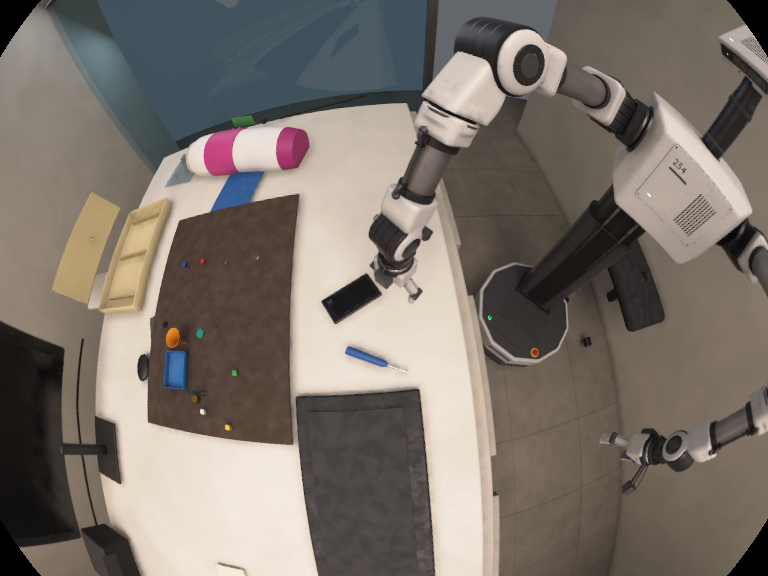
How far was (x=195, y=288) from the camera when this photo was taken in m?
0.831

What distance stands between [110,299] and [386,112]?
1695mm

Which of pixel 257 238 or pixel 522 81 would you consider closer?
pixel 522 81

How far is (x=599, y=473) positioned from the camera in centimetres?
107.5

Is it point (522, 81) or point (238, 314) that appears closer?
point (522, 81)

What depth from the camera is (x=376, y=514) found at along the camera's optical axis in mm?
545

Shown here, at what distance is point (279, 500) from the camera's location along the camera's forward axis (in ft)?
1.906

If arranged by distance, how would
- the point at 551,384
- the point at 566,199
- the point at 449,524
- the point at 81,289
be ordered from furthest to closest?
the point at 566,199
the point at 551,384
the point at 81,289
the point at 449,524

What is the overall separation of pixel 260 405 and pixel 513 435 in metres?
1.338

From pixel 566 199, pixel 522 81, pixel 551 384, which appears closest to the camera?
pixel 522 81

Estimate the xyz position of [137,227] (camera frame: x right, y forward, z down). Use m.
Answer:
(-1.322, 0.995, -0.324)

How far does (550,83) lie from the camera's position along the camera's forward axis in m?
0.231

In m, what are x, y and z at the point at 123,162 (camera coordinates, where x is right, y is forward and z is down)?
(-2.213, 1.343, -1.066)

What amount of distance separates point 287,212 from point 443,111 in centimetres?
80.9

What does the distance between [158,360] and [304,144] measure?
1.080 metres

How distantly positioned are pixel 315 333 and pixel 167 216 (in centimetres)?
102.0

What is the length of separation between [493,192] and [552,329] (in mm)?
1188

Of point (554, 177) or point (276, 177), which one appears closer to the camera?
point (276, 177)

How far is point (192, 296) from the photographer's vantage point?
0.819 meters

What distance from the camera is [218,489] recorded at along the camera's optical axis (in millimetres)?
580

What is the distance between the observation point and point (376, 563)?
475mm

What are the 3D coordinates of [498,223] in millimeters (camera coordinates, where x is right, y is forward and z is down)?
(829, 1800, -467)

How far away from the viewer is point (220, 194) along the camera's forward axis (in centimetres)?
101.4
